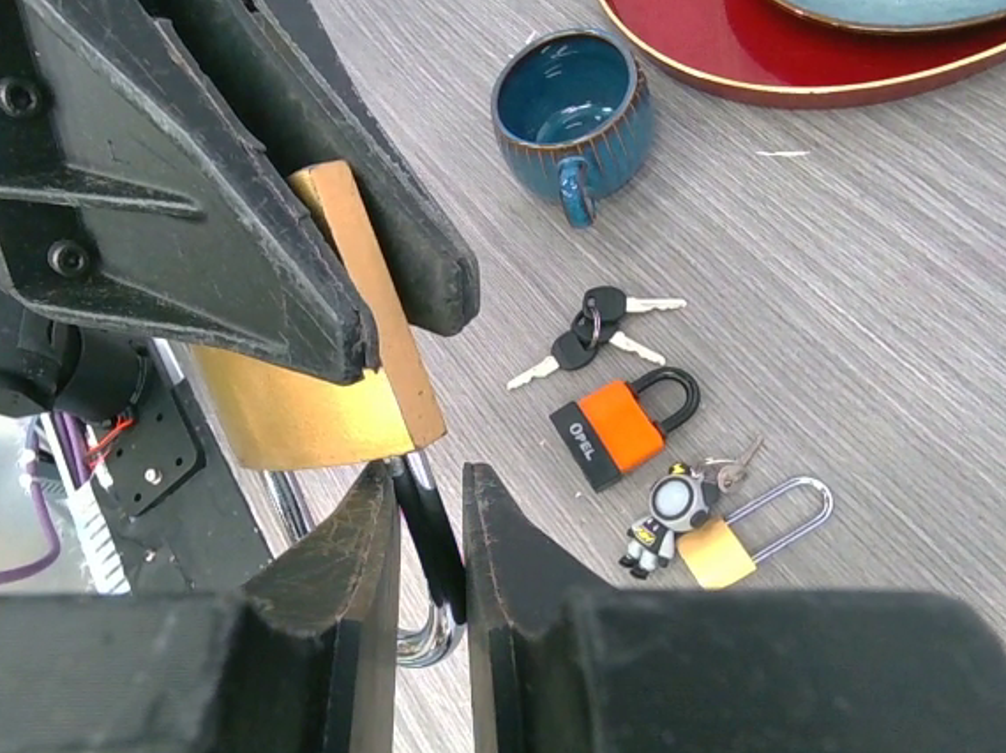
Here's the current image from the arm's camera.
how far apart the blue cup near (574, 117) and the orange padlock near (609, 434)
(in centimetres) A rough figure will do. 19 centimetres
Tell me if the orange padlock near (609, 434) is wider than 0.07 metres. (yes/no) No
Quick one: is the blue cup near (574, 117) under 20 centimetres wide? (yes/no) Yes
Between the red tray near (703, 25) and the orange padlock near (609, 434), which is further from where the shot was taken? The red tray
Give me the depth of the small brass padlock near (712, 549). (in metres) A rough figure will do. 0.32 metres
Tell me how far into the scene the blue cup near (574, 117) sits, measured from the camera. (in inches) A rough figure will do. 16 inches
